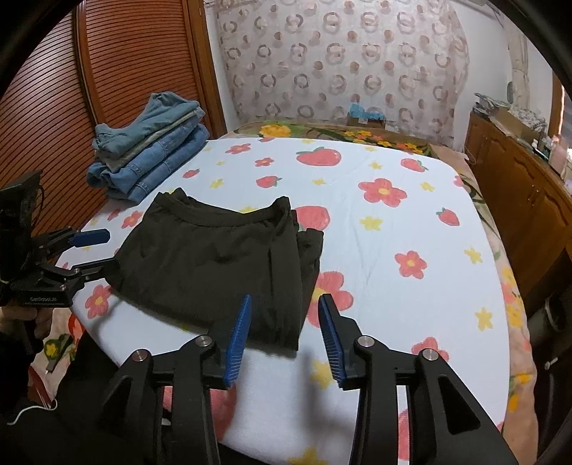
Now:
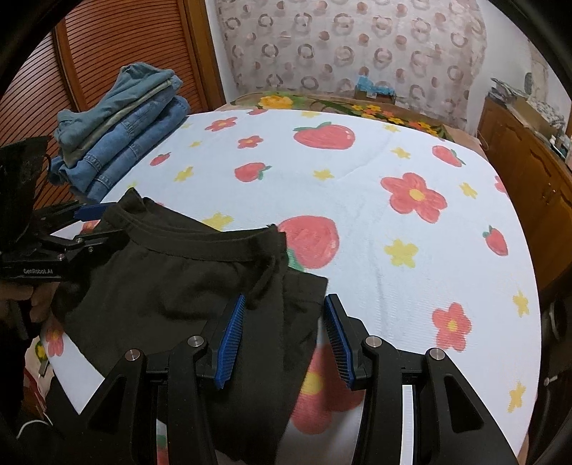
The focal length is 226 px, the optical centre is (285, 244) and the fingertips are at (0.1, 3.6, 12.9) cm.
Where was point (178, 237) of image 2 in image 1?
[225, 216]
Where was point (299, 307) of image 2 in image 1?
[307, 244]
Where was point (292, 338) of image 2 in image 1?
[304, 261]
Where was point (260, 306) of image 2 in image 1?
[280, 239]
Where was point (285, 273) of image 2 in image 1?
[297, 231]
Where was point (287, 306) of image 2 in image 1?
[299, 243]
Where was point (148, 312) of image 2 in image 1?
[206, 259]
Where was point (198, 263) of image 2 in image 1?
[241, 230]
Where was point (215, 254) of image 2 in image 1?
[250, 219]
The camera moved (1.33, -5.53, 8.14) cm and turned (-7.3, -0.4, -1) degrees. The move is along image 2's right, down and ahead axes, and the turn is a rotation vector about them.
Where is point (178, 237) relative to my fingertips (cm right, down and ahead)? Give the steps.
In image 1: (225, 216)
Lens distortion: small
With the camera's turn undone = (225, 216) rotated by (7.3, 0.4, 1) degrees = (226, 185)
Shift in y = 185 − 237 = -52 px
Pixels from centre = 185 − 244 = -59 px
Depth = (focal length × move down − pixels from centre × move ahead) / shift = (226 × (-5.53) − (-59) × 8.14) / (-52) = (-1249.78 − (-480.26)) / (-52) = -769.52 / (-52) = 14.8 cm
Right of the camera ≈ -7.7 cm
Down from the camera ≈ -0.5 cm
Offset = (right, down, depth) − fingertips = (-7.7, -0.5, 14.8) − (0.1, 3.6, 12.9) = (-7.8, -4.1, 1.9) cm
Between the fingers? no
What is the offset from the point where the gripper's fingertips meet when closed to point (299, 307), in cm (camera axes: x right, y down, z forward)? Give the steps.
In image 1: (307, 244)
Lens distortion: small
With the camera's turn undone = (307, 244) rotated by (7.3, 0.4, 1) degrees = (309, 215)
Shift in y = 215 − 307 = -92 px
Pixels from centre = 215 − 244 = -29 px
Depth = (focal length × move down − pixels from centre × move ahead) / shift = (226 × (-5.53) − (-29) × 8.14) / (-92) = (-1249.78 − (-236.06)) / (-92) = -1013.72 / (-92) = 11.0 cm
Right of the camera = (x − centre x) × depth / focal length = (299 − 285) × 11.0 / 226 = 0.7 cm
Down from the camera = (y − centre y) × depth / focal length = (307 − 244) × 11.0 / 226 = 3.1 cm
Offset = (right, down, depth) − fingertips = (0.7, 3.1, 11.0) − (0.1, 3.6, 12.9) = (0.6, -0.5, -1.9) cm
Between the fingers? yes
